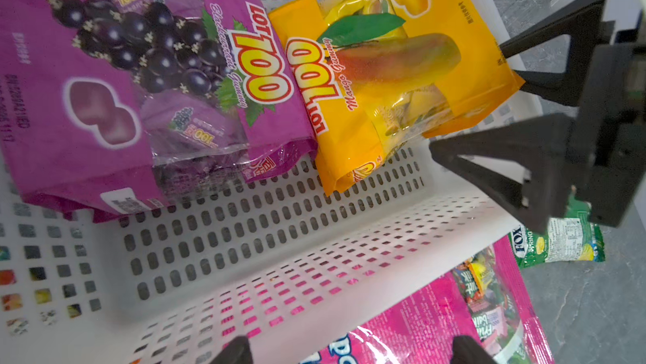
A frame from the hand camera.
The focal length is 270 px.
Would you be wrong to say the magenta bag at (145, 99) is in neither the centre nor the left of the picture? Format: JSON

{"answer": "yes"}

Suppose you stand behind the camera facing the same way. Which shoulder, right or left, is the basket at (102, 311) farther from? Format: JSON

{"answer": "right"}

